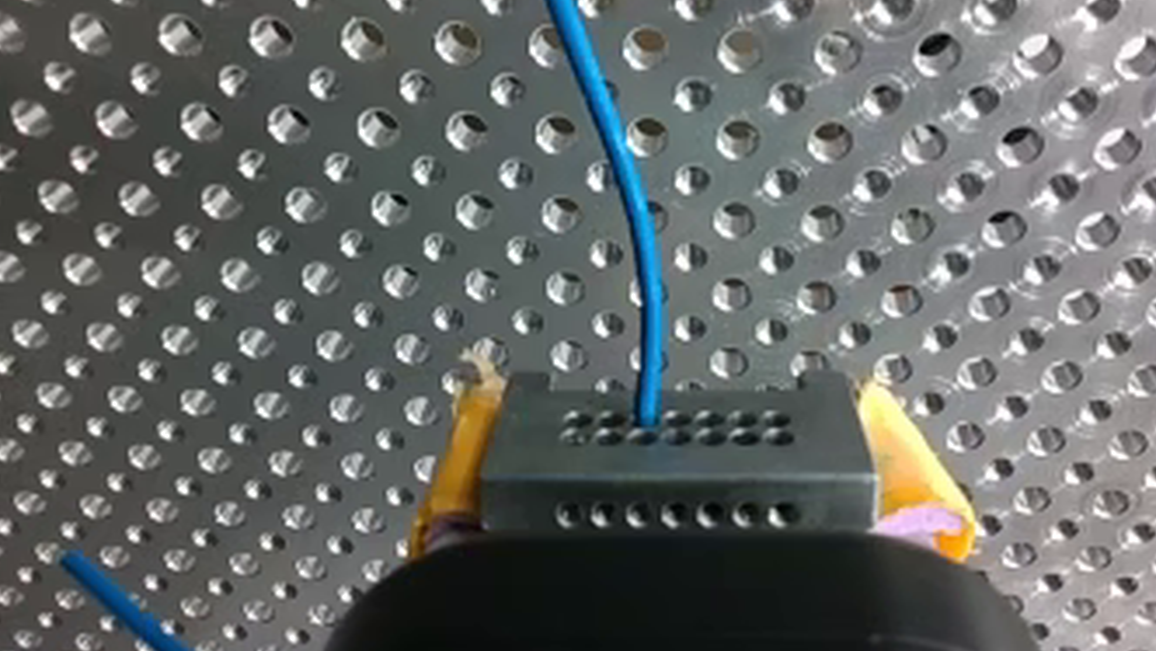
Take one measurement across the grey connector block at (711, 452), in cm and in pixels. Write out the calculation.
True size ≈ 4.3 cm
Endpoints: (489, 452), (868, 452)
Size in the image = 868 - 489 = 379 px
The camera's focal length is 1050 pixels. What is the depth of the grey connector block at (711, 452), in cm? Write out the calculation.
Distance = focal length · true size / size in the image = 1050 · 4.3 / 379 = 11.9 cm
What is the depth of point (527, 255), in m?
0.253
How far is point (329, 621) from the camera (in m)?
0.325
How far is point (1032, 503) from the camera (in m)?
0.281
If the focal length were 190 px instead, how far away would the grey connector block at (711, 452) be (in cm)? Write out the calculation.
Distance = focal length · true size / size in the image = 190 · 4.3 / 379 = 2.2 cm
